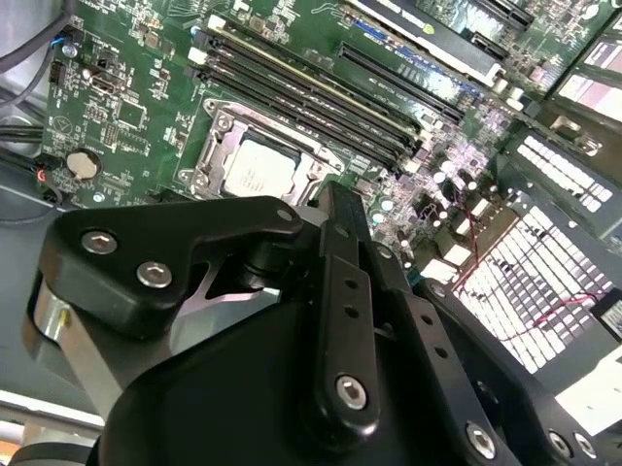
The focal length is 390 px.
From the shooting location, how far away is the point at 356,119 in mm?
253

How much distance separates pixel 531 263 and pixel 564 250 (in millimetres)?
21

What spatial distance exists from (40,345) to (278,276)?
60 mm

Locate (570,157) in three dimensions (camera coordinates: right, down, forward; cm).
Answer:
(14.2, -3.9, 20.7)

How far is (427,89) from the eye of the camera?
0.796 feet

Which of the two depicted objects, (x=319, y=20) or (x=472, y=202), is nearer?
(x=319, y=20)

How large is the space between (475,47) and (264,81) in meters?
0.123

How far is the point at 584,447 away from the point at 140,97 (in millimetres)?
271

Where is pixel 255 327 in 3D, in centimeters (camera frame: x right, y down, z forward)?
(-1.1, 2.0, 8.0)

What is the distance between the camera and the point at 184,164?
27.2cm

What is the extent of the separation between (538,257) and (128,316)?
23.0 cm

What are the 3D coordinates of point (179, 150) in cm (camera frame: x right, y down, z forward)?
(-9.1, -5.5, 26.7)

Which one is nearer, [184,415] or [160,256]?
[184,415]

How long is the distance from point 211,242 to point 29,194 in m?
0.262

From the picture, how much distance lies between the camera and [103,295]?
6.9 centimetres

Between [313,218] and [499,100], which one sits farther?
[499,100]

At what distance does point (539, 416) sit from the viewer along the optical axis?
0.273 feet

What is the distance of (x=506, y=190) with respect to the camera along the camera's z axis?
27.3 centimetres

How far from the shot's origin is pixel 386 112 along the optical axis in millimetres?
251

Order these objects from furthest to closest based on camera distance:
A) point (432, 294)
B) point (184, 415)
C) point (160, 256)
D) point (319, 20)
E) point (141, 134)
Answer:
point (141, 134) → point (319, 20) → point (432, 294) → point (160, 256) → point (184, 415)

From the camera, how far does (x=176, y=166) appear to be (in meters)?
0.273

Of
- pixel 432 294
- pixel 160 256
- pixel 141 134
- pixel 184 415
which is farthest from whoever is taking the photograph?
pixel 141 134

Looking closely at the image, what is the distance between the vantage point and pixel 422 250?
11.88 inches
